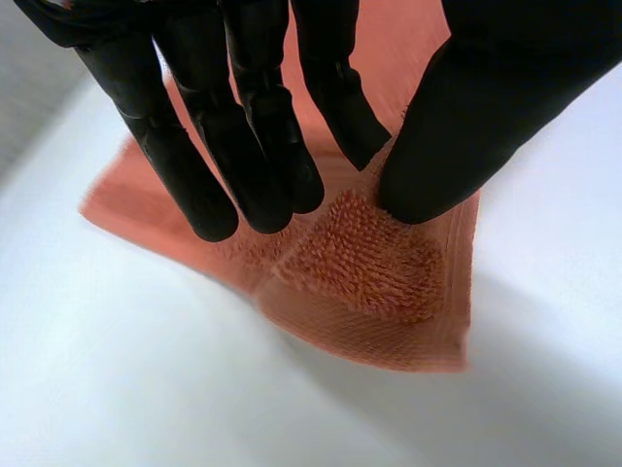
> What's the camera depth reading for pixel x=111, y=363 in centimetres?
34.3 centimeters, roughly.
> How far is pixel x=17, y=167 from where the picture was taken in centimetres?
53.3 centimeters.
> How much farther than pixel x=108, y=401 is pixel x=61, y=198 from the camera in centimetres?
16.2 centimeters farther.
